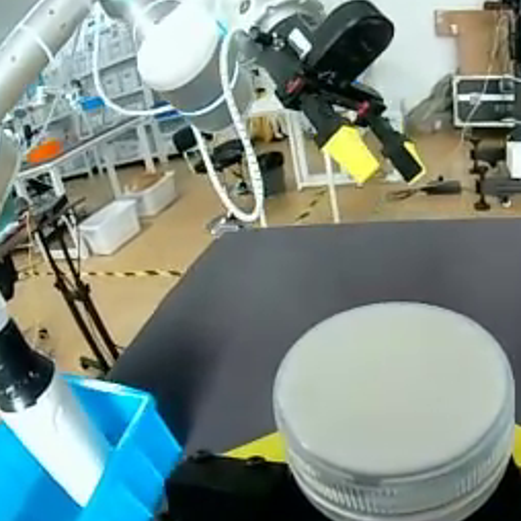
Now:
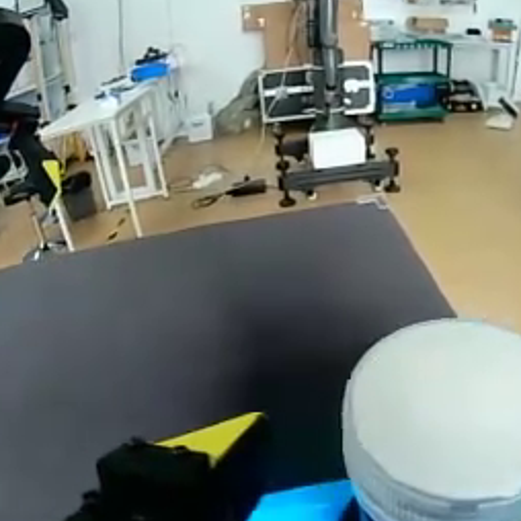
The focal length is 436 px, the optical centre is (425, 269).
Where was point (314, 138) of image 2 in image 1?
[513, 147]
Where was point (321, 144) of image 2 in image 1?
[519, 154]
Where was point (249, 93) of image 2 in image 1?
[441, 95]
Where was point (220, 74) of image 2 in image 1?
[411, 75]
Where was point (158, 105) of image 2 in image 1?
hidden
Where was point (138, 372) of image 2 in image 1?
hidden
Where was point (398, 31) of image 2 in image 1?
out of view
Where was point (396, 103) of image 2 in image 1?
out of view
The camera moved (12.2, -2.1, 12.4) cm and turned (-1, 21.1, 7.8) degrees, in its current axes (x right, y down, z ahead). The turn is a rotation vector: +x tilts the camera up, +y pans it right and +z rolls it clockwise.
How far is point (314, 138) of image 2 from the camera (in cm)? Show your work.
In image 1: (513, 147)
Lens distortion: too large to triangulate
Estimated depth: about 225.2 cm
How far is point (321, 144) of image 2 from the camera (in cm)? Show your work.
In image 1: (519, 154)
Lens distortion: too large to triangulate
Estimated depth: about 226.8 cm
